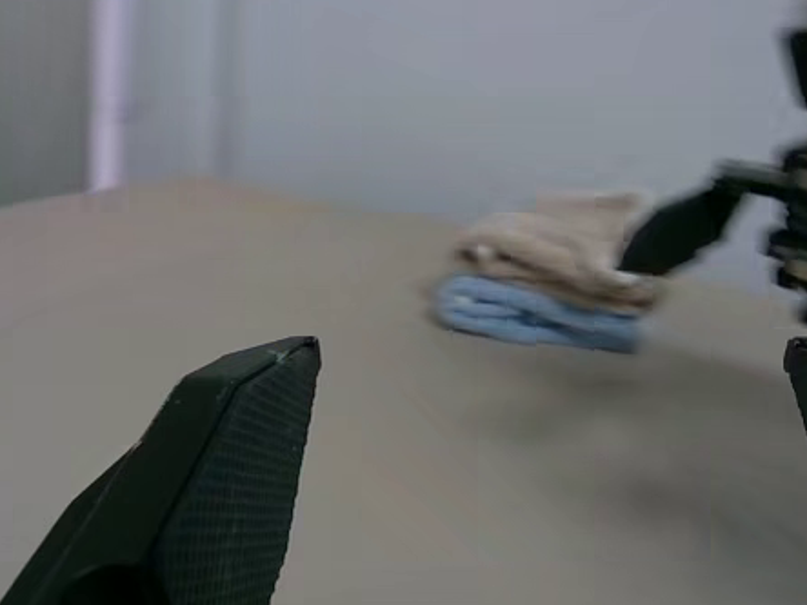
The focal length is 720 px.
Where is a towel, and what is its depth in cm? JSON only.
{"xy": [471, 304], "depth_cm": 48.7}
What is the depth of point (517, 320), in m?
0.492
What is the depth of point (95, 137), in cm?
89.6
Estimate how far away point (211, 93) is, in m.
0.904
